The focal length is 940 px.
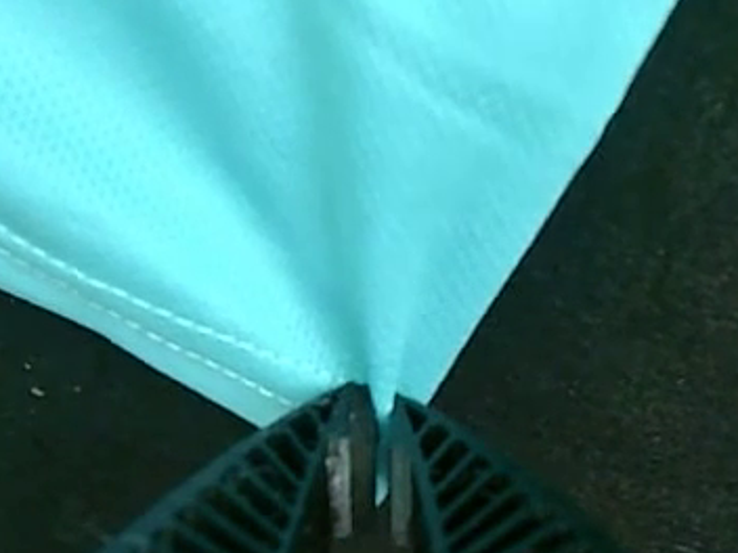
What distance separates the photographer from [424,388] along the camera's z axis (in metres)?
0.14

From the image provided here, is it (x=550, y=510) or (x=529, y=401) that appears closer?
(x=550, y=510)

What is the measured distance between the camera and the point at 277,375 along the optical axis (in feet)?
0.45

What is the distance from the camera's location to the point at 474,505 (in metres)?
0.10

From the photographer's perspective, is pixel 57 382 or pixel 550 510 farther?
pixel 57 382

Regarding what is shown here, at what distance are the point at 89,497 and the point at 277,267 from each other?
0.214 feet

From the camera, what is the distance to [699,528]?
0.474 ft

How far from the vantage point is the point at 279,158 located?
4.91 inches

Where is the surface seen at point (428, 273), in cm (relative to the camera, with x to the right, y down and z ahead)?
(0.8, 0.0, 12.7)

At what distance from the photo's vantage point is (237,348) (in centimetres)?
13.8

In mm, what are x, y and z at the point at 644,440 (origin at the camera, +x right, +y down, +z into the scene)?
(41, 25, 139)

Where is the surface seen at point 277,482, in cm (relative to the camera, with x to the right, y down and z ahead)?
(-1.0, 2.4, 11.0)

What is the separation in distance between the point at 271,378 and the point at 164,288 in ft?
0.07

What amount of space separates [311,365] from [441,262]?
0.084 ft

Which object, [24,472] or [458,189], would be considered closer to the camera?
[458,189]

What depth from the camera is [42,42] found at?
4.90 inches

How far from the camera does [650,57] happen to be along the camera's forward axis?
0.364 ft

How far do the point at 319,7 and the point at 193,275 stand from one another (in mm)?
42

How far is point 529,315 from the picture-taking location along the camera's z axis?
13.2 cm

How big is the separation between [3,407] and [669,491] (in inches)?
4.31
